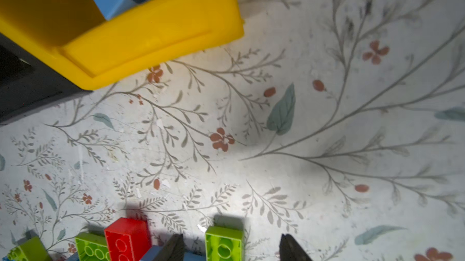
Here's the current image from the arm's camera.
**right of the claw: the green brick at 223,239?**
No.

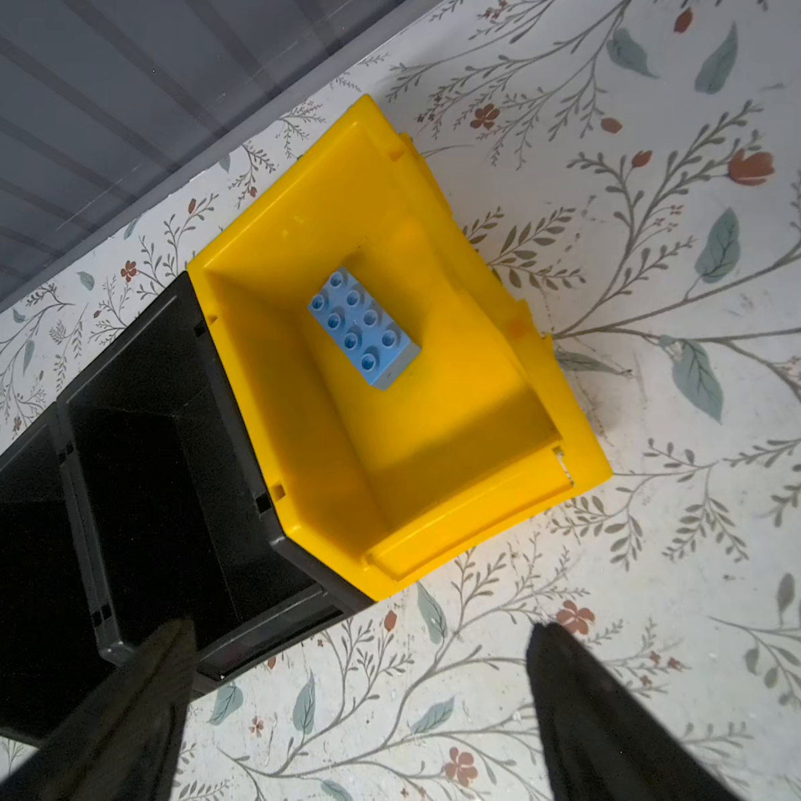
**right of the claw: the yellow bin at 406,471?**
Yes.

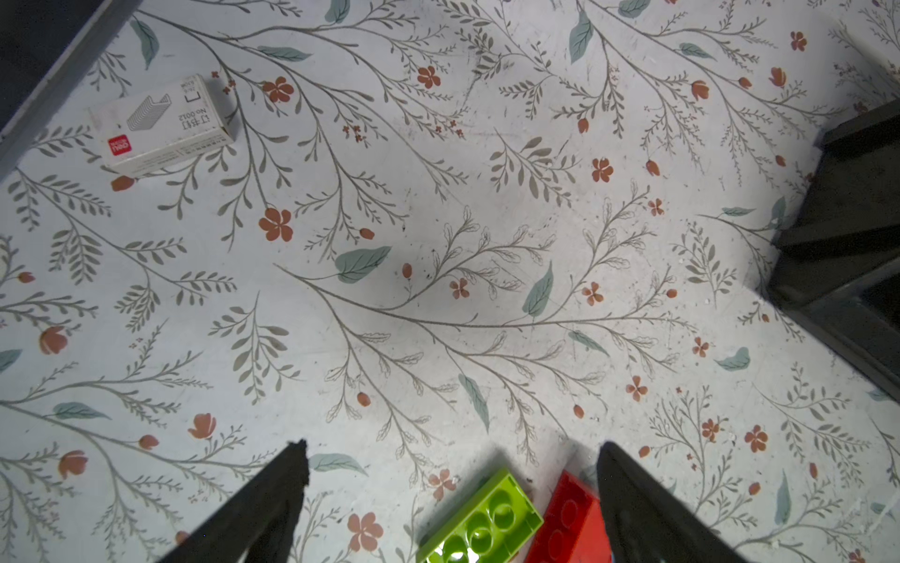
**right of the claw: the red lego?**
Yes.

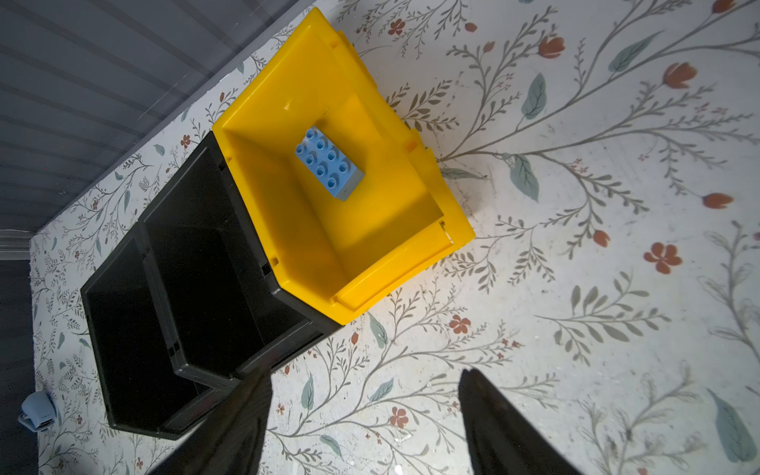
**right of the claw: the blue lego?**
No.

